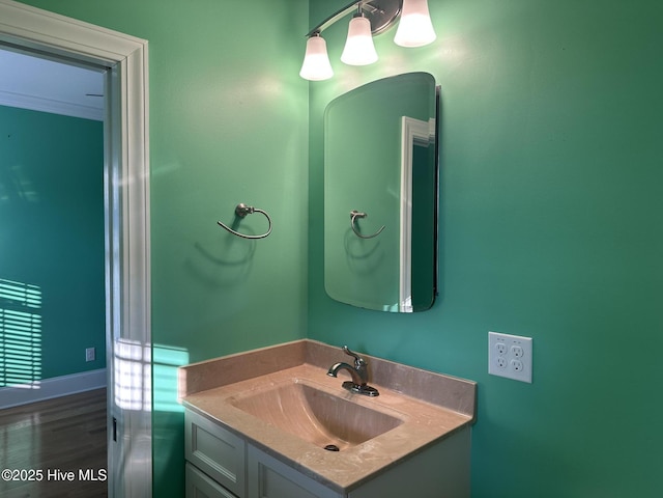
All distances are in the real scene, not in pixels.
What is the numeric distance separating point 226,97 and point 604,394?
1443mm

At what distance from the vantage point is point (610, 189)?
40.4 inches

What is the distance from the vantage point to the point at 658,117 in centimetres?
95

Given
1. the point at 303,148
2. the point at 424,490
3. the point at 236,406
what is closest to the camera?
the point at 424,490

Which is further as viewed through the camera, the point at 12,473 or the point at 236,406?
the point at 12,473

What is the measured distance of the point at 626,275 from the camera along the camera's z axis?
101 cm

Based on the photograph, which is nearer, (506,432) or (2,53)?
(506,432)

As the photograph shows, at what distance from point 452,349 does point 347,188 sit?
686 mm

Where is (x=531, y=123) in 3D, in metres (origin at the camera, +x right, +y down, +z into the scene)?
(0.53, -0.33, 1.16)

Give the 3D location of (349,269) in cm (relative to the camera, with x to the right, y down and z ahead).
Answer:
(7, 8, 164)

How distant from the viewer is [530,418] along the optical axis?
1.17 m

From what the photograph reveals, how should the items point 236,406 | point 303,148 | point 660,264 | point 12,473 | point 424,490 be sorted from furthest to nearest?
point 12,473 → point 303,148 → point 236,406 → point 424,490 → point 660,264

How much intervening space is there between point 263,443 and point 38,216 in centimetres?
328

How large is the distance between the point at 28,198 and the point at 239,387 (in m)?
2.91

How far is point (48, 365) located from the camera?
140 inches

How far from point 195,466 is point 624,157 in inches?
58.7

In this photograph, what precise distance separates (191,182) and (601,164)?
1.19 metres

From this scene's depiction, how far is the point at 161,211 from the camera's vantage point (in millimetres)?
1414

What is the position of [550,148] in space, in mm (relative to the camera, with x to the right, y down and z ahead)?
(559, -255, 1126)

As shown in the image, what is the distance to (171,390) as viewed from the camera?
1438 millimetres

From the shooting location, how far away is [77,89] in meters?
3.28

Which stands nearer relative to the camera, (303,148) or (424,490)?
(424,490)

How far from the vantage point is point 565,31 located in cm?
109
